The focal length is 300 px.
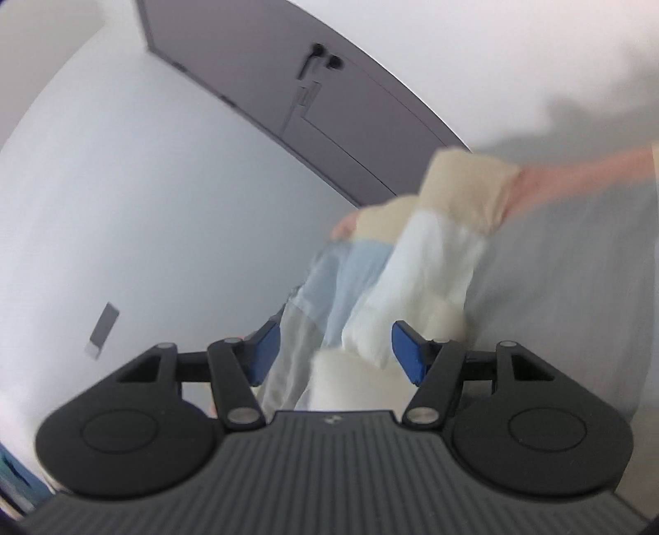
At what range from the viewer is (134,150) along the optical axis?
4.582 feet

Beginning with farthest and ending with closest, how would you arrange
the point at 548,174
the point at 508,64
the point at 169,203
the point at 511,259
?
1. the point at 169,203
2. the point at 508,64
3. the point at 548,174
4. the point at 511,259

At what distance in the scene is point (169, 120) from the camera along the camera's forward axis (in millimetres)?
1461

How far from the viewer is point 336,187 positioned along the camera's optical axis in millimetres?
1775

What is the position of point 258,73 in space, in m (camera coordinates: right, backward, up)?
(-0.331, -1.141, 0.786)

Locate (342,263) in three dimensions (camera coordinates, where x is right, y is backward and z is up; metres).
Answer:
(0.015, -0.562, -0.020)

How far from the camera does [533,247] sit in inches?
8.05

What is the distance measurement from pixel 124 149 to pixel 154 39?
2.320 feet

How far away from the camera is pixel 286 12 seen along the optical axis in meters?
0.732

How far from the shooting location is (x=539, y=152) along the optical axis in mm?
669

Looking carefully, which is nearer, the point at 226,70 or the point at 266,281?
the point at 226,70

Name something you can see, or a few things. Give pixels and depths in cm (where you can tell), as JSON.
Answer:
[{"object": "sleeve", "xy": [350, 383]}, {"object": "grey door", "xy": [330, 103], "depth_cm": 107.9}]

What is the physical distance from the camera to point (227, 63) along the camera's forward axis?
3.870ft

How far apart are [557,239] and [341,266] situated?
406mm

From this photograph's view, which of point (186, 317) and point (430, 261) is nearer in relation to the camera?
point (430, 261)

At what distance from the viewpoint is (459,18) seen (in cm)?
48.4

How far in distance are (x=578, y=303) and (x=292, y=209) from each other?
162.4cm

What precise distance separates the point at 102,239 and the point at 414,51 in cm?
171.1
